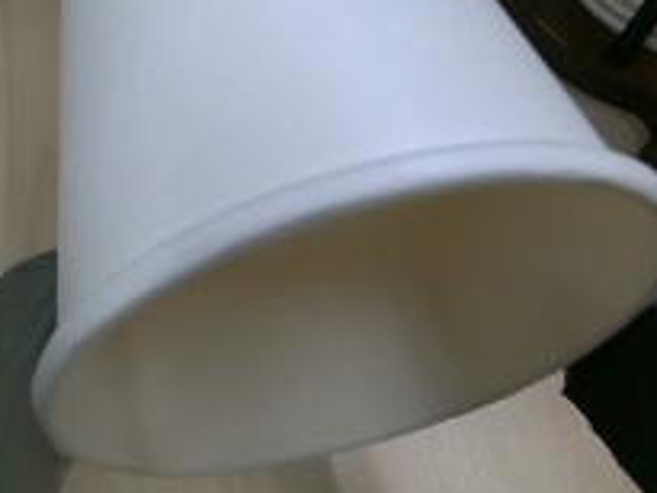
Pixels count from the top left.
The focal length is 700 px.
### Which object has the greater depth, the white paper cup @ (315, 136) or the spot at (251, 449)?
the spot at (251, 449)

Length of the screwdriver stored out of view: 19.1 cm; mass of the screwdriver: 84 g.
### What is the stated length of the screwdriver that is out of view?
The stated length of the screwdriver is 19.1 cm.

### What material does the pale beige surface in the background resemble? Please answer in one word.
Wood

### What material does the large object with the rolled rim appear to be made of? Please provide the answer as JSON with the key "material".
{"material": "paper"}

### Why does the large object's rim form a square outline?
The rim is not square; it is round.

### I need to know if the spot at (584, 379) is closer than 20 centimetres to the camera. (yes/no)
yes

